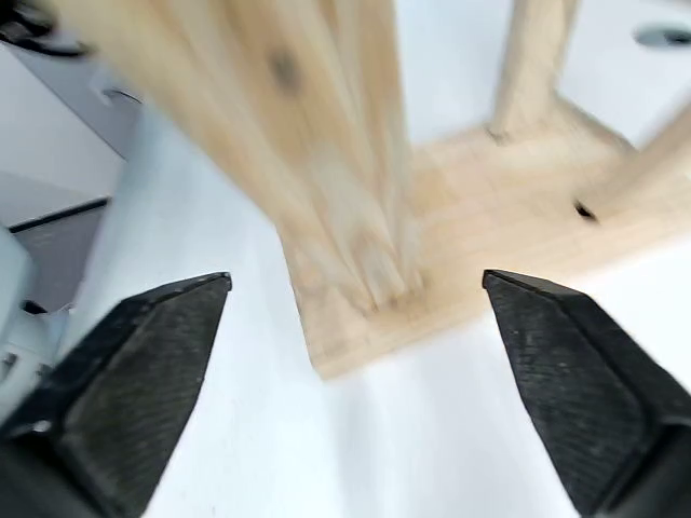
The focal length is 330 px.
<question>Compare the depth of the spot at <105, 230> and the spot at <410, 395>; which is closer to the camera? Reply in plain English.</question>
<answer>The nearer one is the spot at <410, 395>.</answer>
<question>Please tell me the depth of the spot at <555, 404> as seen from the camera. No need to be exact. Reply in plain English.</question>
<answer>That's 67 mm.</answer>
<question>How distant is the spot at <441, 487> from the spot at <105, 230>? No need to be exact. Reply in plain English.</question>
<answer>Somewhere around 333 mm.</answer>
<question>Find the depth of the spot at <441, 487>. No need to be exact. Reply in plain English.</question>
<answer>It's 150 mm away.</answer>
